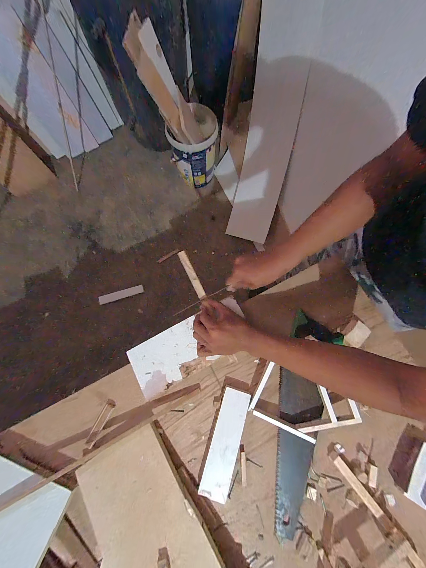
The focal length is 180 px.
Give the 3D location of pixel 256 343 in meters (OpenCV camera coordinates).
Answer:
(0.087, 0.120, 0.365)

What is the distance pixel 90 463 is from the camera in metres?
0.37

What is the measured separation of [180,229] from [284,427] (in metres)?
1.24

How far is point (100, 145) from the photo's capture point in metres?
1.46

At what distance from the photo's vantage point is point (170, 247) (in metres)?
1.30

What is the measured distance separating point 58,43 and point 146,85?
65.3cm

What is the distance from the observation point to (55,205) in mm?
1453

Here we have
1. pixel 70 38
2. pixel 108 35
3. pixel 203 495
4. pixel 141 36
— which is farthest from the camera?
pixel 70 38

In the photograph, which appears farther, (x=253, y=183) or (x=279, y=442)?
(x=253, y=183)

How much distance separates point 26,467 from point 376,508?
0.71 m

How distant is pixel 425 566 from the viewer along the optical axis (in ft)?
1.10

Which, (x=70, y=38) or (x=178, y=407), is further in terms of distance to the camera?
(x=70, y=38)

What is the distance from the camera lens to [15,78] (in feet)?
3.54

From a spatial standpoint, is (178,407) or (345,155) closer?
(178,407)

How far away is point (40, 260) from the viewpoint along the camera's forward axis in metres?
1.39

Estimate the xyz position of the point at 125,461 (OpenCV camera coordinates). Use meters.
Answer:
(-0.179, 0.366, 0.372)

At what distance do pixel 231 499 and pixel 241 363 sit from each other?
10.31 inches

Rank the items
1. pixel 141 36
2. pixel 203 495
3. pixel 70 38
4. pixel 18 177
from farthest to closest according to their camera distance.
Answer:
1. pixel 18 177
2. pixel 70 38
3. pixel 141 36
4. pixel 203 495

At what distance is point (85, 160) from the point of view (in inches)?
55.01

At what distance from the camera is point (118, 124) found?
1.40 metres

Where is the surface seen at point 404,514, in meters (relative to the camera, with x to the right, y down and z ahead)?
(0.374, 0.451, 0.354)

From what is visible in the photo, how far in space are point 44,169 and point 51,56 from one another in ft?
2.12

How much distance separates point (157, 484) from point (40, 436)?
28.5 centimetres
